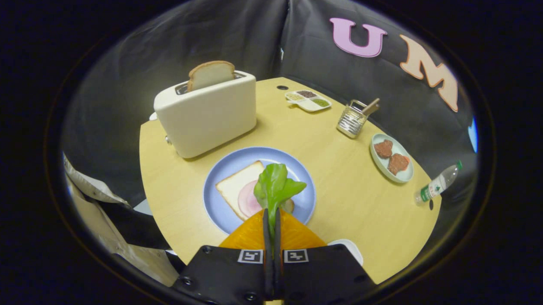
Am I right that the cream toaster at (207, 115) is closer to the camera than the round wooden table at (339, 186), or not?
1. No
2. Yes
2.
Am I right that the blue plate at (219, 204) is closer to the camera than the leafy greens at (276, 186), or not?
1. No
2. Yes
1.
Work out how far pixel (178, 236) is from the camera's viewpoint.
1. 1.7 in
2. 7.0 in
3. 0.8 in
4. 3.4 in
2.
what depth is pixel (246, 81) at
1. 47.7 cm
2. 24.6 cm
2.
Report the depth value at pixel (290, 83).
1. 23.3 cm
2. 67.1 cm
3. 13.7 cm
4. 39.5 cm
2.
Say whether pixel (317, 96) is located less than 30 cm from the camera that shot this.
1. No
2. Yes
1.
